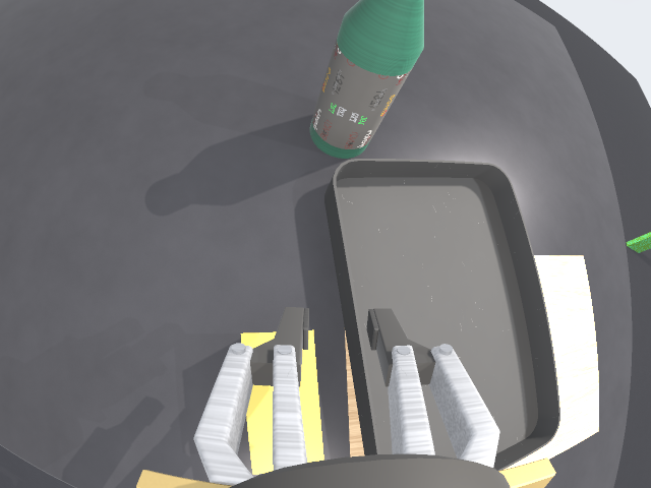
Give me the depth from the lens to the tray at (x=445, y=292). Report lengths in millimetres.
270 millimeters.
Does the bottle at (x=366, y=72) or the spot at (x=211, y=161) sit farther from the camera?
The spot at (x=211, y=161).
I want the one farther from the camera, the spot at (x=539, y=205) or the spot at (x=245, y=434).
The spot at (x=539, y=205).
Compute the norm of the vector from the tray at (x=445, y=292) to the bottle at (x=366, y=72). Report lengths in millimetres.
184 millimeters.
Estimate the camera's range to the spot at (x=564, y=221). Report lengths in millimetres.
340 millimeters.
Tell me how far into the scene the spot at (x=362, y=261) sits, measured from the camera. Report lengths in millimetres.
263 millimeters.
